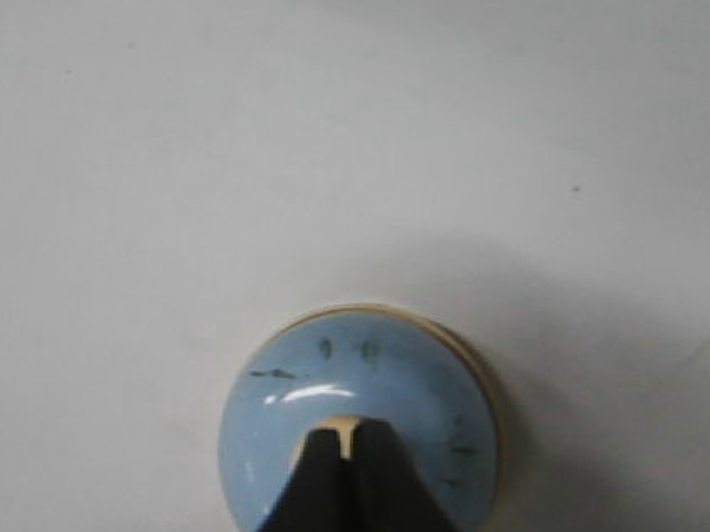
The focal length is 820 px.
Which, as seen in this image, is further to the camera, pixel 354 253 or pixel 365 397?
pixel 354 253

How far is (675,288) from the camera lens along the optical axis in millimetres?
191

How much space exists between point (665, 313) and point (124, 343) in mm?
128

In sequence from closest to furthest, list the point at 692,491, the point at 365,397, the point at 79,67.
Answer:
the point at 365,397
the point at 692,491
the point at 79,67

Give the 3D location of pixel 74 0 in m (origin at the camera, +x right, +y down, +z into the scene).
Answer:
(-0.072, -0.068, 0.211)

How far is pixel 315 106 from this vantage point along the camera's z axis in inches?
7.98

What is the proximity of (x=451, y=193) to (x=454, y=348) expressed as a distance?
3.8 centimetres

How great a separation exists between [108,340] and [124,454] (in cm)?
2.8

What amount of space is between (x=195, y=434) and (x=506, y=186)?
9.5 centimetres

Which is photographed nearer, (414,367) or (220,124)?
(414,367)

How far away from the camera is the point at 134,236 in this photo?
20.4 cm

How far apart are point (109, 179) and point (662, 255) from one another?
0.134 metres

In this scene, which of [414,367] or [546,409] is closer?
[414,367]

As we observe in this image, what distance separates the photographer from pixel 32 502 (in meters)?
0.200

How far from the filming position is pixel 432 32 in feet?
0.661

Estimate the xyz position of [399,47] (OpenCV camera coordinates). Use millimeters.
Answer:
(11, -53, 202)

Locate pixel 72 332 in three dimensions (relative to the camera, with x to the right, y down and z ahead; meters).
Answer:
(-0.070, 0.016, 0.203)

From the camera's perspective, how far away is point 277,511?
90 mm

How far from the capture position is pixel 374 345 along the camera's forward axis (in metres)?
0.165

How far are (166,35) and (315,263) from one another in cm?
6.9

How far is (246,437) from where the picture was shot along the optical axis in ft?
0.540

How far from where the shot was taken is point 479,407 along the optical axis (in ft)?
0.560

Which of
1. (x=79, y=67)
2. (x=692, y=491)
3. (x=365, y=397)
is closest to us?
(x=365, y=397)
